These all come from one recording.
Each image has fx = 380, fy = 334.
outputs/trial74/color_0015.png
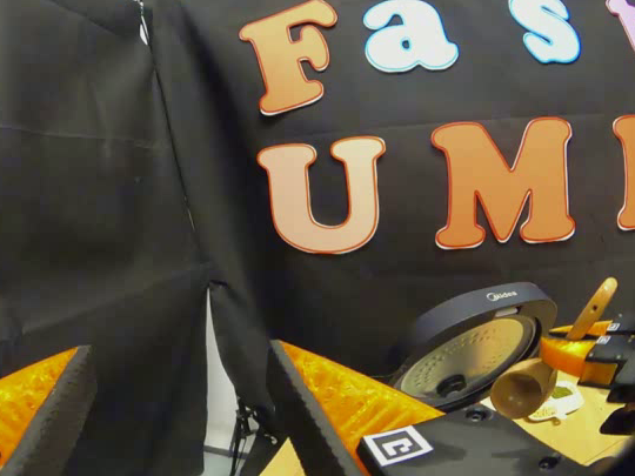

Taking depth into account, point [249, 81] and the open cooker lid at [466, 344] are 960 millimetres apart.
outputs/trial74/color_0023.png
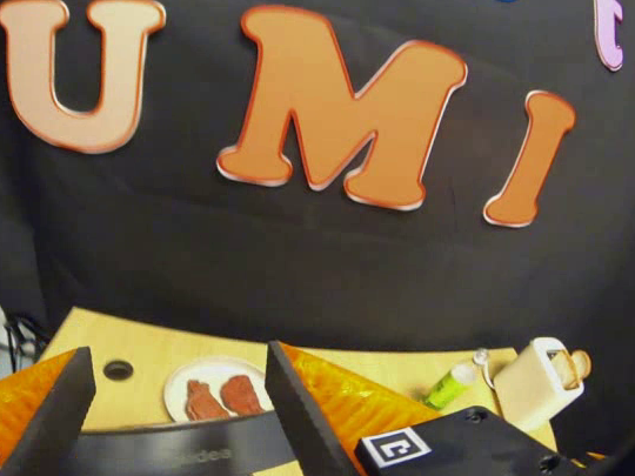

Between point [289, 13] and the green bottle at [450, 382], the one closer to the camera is point [289, 13].
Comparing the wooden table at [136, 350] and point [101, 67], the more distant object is the wooden table at [136, 350].
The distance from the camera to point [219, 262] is 727 millimetres.
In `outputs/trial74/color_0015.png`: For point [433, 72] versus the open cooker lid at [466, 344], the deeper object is point [433, 72].
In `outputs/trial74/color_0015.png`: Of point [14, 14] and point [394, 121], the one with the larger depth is point [394, 121].
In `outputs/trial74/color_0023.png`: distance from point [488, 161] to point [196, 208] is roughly 545 millimetres
